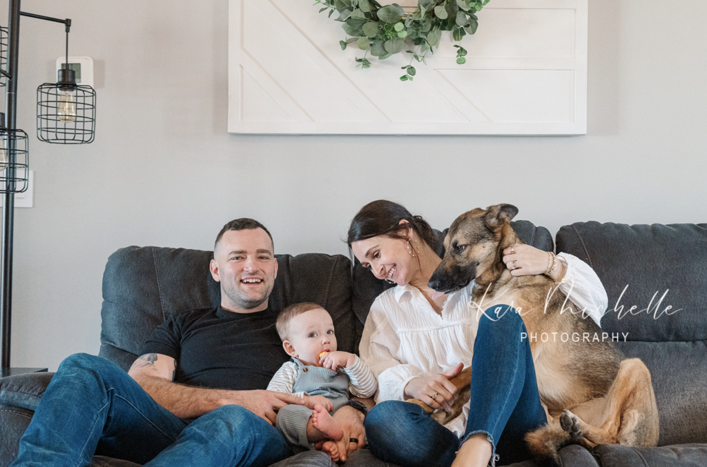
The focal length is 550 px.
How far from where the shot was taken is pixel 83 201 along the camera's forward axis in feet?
7.72

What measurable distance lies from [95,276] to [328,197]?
3.49ft

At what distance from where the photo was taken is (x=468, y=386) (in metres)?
1.58

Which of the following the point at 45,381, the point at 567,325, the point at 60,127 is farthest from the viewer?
the point at 60,127

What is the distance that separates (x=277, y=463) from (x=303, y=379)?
35cm

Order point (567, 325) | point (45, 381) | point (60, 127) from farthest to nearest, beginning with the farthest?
point (60, 127), point (567, 325), point (45, 381)

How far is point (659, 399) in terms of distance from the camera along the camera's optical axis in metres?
1.75

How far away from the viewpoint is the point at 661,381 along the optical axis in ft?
5.85

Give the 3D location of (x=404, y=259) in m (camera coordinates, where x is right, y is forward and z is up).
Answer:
(0.17, 1.81, -0.08)

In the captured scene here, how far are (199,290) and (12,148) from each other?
2.89 feet

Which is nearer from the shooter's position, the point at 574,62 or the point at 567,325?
the point at 567,325

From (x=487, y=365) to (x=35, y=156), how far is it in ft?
6.84

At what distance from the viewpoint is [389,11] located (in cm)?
213

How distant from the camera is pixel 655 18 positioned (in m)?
2.31

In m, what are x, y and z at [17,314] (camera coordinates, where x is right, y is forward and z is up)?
(-1.45, 2.36, -0.35)

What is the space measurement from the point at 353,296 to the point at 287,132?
2.54 ft

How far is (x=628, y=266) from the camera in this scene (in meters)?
1.85

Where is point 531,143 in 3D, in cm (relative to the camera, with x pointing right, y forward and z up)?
(75, 232, 38)

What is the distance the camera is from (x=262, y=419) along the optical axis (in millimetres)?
1409

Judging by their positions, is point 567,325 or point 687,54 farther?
point 687,54

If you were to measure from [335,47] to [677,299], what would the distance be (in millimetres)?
1594

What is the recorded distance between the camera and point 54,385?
1253 mm

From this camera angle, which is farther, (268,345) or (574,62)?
(574,62)
